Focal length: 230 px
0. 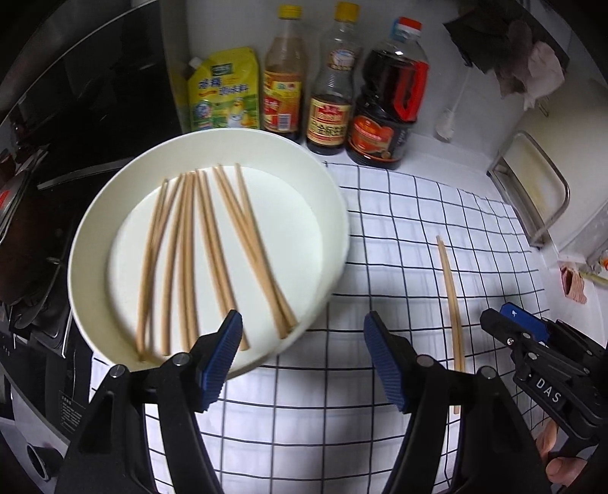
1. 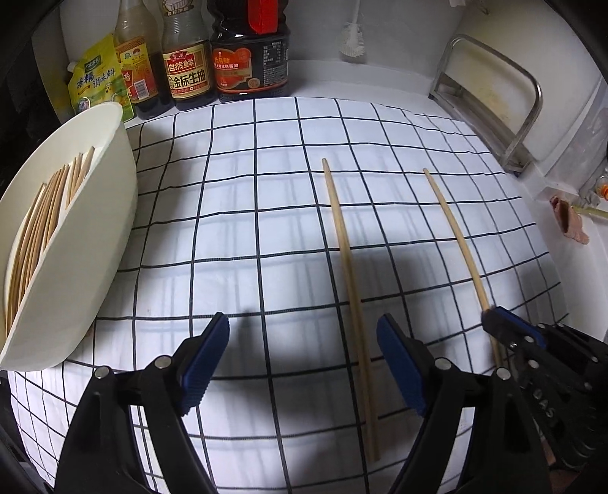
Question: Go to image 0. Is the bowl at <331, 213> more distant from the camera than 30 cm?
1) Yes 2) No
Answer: 2

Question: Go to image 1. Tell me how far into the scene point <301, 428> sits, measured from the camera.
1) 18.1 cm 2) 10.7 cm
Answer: 2

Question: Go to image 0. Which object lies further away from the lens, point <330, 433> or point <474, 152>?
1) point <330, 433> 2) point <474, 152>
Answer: 2

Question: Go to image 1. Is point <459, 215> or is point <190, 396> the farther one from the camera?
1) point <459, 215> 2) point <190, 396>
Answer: 1

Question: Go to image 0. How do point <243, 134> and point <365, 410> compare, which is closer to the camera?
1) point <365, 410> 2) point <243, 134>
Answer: 1

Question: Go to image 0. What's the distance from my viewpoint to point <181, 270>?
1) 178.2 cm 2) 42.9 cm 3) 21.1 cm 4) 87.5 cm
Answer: 3

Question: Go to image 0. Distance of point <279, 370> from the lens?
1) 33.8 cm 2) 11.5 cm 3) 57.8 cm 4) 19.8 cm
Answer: 4

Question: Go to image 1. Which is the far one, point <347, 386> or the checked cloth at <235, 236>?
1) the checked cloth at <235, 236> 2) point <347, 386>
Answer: 1

